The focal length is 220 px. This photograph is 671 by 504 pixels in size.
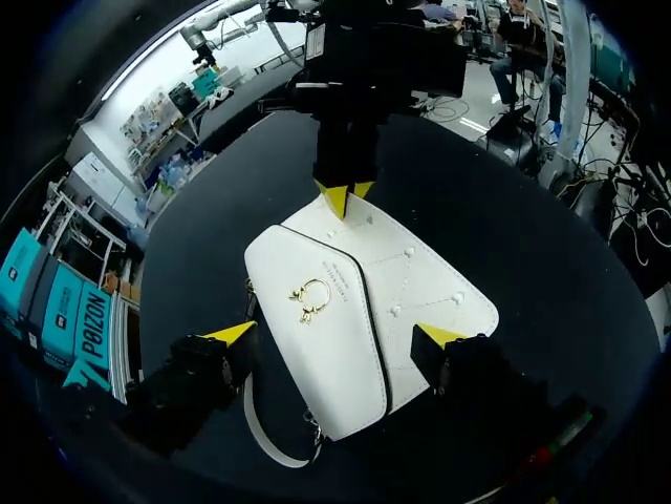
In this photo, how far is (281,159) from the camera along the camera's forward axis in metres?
0.387

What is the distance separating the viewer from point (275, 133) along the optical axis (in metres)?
0.468

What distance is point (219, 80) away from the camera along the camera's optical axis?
2.804 m

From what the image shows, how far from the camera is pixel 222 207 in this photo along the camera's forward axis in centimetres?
38.7

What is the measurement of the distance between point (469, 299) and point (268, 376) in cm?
19.7

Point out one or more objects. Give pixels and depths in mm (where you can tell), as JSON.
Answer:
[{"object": "gold clasp", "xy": [310, 296], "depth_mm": 176}, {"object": "white strap", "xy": [265, 445]}]

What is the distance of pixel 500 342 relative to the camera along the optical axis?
0.135m

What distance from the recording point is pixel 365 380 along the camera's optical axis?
13.0cm

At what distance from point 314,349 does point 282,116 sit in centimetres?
59.4

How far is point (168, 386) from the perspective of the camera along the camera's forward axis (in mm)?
47

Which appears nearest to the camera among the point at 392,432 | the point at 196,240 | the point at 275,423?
the point at 392,432

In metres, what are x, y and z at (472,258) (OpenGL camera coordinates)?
(0.128, -0.008, -0.180)

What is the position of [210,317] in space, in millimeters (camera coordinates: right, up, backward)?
(-173, -93, -263)

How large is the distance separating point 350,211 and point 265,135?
1.396ft

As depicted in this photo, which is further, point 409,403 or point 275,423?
point 275,423

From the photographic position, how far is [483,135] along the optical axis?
764 mm

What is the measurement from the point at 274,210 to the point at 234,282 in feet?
0.390

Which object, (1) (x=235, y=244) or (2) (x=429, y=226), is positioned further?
(1) (x=235, y=244)
